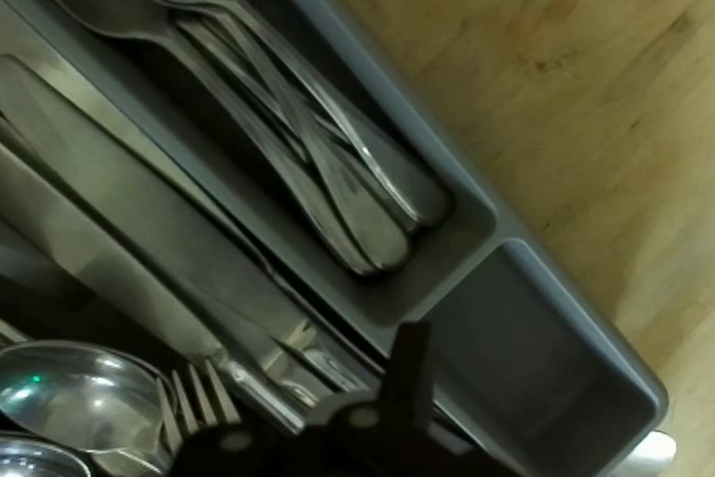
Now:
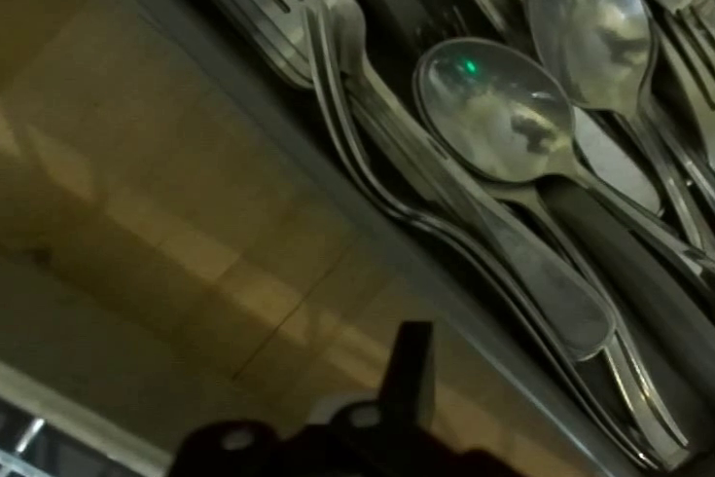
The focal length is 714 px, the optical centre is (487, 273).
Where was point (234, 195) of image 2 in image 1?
out of view
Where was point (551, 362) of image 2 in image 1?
out of view
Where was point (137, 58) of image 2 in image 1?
out of view
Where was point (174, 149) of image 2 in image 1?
out of view
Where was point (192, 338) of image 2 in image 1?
out of view
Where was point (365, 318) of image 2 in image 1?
out of view
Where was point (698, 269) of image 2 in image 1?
out of view
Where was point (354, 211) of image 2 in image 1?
out of view
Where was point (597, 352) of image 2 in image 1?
out of view
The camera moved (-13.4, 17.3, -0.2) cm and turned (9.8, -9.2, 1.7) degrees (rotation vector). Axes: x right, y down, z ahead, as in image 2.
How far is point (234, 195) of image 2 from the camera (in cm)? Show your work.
Same point in image 1: out of view, so can't triangulate
Depth ≈ 26.2 cm
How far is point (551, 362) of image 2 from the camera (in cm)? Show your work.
Same point in image 1: out of view, so can't triangulate
Depth ≈ 26.9 cm
